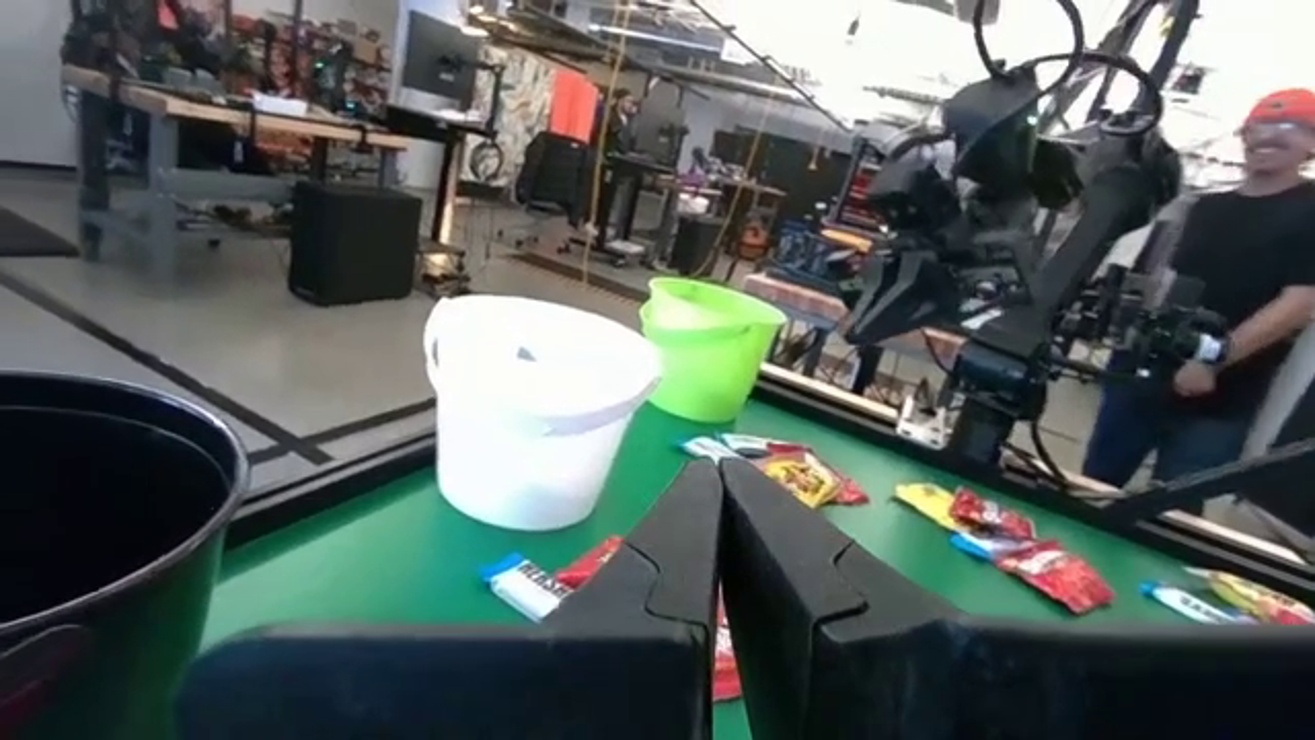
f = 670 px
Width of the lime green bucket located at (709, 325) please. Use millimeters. 124 mm
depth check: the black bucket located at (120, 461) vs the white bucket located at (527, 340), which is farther the white bucket
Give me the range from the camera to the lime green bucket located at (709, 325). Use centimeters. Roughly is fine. 64 cm
